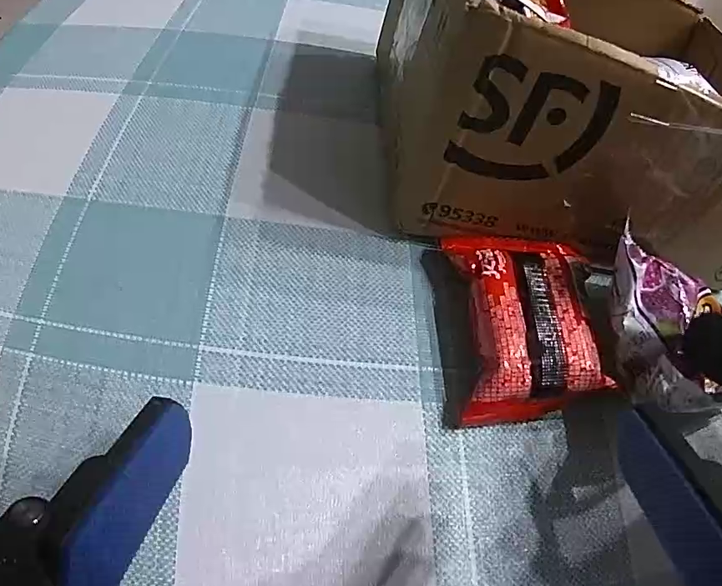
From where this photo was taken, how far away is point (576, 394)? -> 6.7 in.
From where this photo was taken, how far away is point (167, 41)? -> 10.9 in.
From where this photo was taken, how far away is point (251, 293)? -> 7.5 in.
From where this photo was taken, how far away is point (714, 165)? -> 6.6 in.
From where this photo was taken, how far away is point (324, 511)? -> 5.9 in.
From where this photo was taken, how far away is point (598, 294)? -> 7.6 in.
